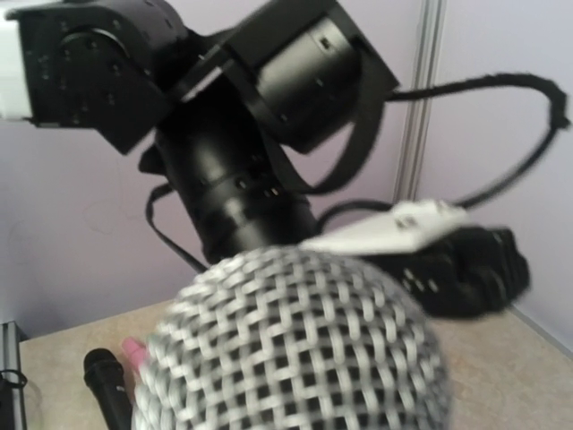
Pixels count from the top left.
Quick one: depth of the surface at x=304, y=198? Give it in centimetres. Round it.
23 cm.

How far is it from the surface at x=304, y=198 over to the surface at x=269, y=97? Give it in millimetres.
54 mm.

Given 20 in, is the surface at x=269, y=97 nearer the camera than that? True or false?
True.

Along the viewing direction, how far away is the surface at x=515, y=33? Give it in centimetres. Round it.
60 cm.

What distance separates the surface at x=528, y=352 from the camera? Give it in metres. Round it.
0.60 m.

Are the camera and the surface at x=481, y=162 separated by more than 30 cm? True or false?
True.

